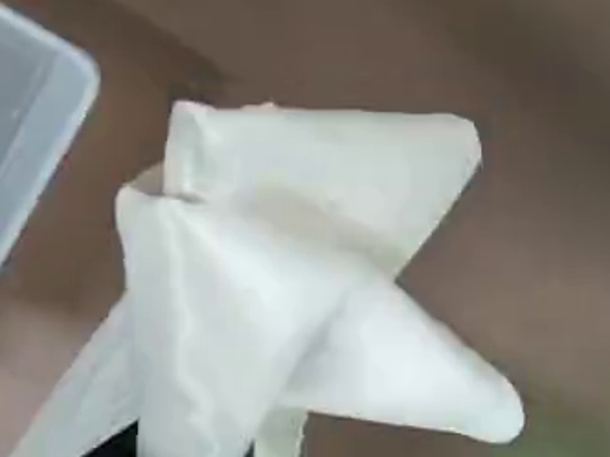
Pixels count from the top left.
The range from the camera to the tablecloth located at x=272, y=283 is 14.5 cm.
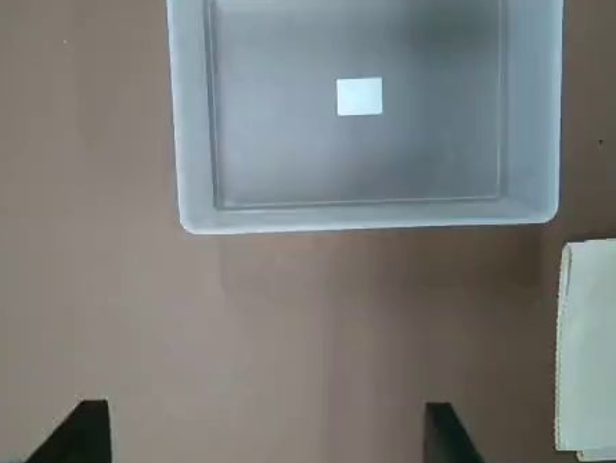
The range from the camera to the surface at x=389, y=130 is 55.4 cm.
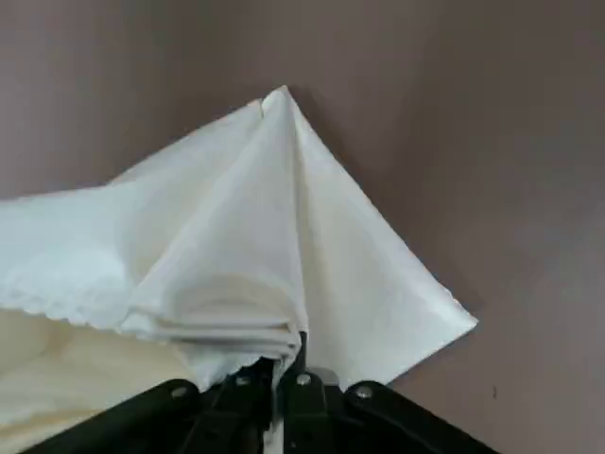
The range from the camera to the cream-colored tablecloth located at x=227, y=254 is 13.8 cm.
